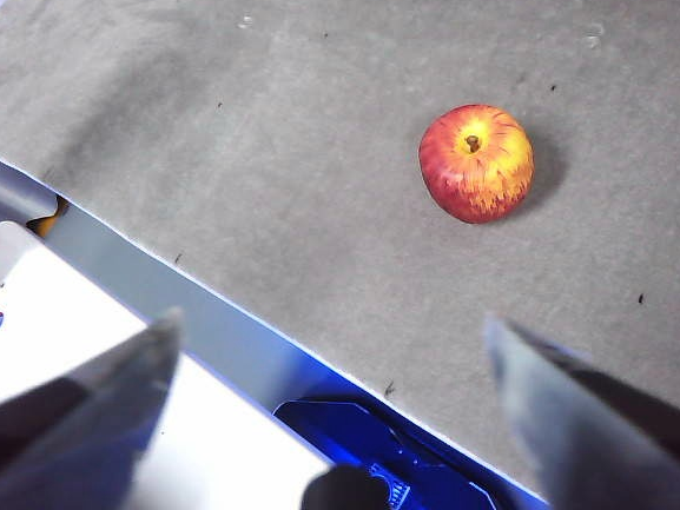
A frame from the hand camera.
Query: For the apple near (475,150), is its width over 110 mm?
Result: no
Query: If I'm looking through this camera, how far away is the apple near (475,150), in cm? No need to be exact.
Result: 33
